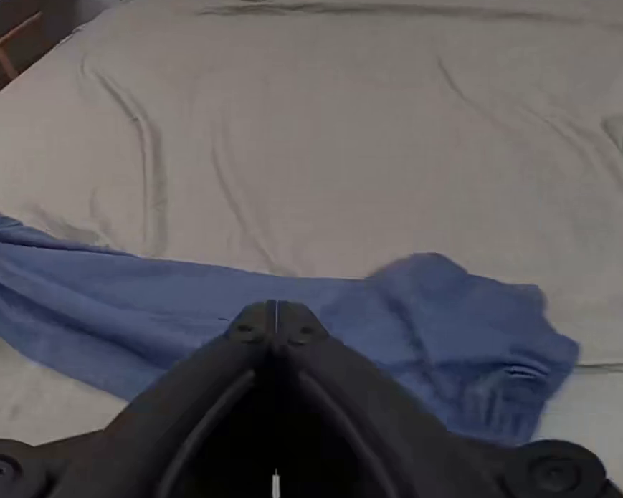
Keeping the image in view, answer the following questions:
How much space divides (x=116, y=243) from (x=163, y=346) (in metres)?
0.21

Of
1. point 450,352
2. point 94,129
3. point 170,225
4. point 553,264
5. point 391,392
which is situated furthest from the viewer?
point 94,129

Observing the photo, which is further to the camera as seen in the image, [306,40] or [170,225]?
[306,40]

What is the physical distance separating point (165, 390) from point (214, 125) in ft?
1.81

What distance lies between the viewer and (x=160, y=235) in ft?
1.50

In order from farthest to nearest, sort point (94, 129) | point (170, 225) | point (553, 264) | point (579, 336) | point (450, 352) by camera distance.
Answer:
point (94, 129) > point (170, 225) > point (553, 264) > point (579, 336) > point (450, 352)

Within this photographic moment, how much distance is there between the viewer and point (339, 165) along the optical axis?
1.545 feet

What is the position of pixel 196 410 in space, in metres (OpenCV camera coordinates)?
(-0.021, 0.031, 0.073)

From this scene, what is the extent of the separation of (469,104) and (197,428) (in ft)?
1.72

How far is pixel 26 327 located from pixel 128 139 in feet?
1.21

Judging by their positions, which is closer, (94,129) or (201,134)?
(201,134)

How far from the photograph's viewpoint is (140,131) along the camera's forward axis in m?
0.61

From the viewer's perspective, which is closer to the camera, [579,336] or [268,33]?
[579,336]

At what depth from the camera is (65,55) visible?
1013 millimetres

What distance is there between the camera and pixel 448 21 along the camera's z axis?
25.19 inches

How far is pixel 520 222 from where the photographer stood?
1.219 ft

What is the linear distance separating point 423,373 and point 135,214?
389 millimetres

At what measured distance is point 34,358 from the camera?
0.35m

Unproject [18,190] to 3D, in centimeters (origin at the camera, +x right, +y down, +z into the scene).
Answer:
(-49.5, -7.1, 57.3)

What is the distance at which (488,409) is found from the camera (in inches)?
9.92

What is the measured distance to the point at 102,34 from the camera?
105.4 centimetres

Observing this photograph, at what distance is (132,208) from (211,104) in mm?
229

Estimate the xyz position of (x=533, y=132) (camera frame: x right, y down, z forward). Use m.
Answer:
(0.271, -0.124, 0.434)
